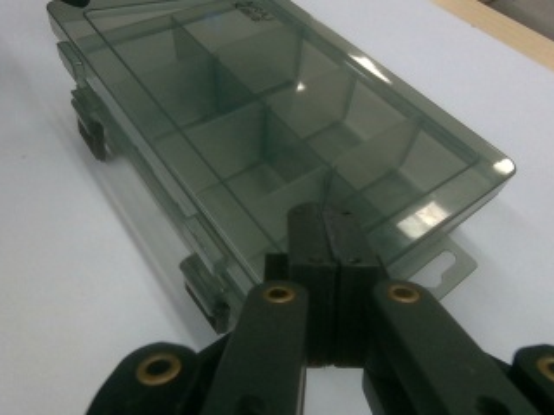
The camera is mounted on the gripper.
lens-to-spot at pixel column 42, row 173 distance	0.201 m
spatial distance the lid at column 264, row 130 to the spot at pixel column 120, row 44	0.098 m
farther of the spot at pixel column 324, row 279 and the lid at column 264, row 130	the lid at column 264, row 130
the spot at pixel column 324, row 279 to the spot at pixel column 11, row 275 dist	0.156 m
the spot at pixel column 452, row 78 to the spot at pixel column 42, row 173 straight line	0.279 m
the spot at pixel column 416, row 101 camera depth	0.190 m
